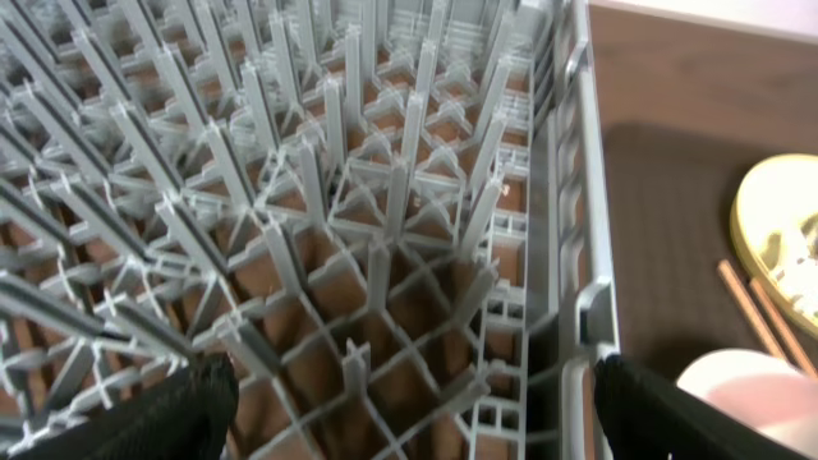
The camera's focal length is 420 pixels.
(1) How much do the fingers need to go left or right to get in line with the yellow plate seen at (776, 198)?
Options: 30.6 cm to the right | 30.6 cm to the left
Solution: 30.6 cm to the right
(2) Still short of the yellow plate seen at (776, 198) after the jaws advance 10 cm straight ahead?
Options: No | Yes
Solution: Yes
(3) Which direction, left or right, aligns the end effector with the wooden chopstick seen at (790, 343)?
Options: right | left
Solution: right
(4) How much does the wrist need to advance for the fingertips to be even with the wooden chopstick seen at (790, 343)?
Options: 6.8 cm | 4.5 cm | 15.5 cm | 10.3 cm
Solution: 15.5 cm
